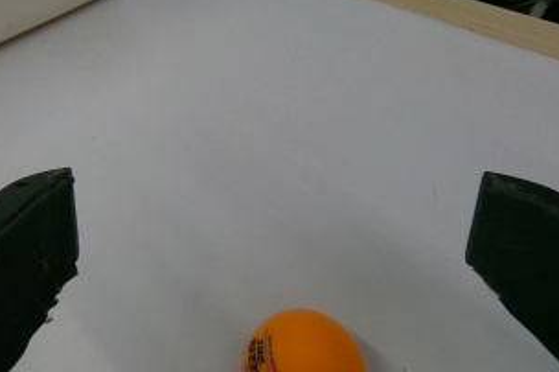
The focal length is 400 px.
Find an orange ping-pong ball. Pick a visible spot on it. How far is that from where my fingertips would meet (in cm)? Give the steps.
Where the fingertips would meet: at (262, 174), depth ≈ 11.2 cm
Orange ping-pong ball: at (302, 341), depth ≈ 12.0 cm
Forward = object depth − fingertip depth = 12.0 − 11.2 = 0.8 cm
Right of the fingertips ≈ 1.3 cm
Down from the fingertips ≈ 5.1 cm
Distance = √(forward² + right² + down²) = √(0.8² + 1.3² + 5.1²) = 5.3 cm
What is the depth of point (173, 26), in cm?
30.8
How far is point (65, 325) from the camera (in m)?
0.161
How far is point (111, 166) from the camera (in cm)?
21.6
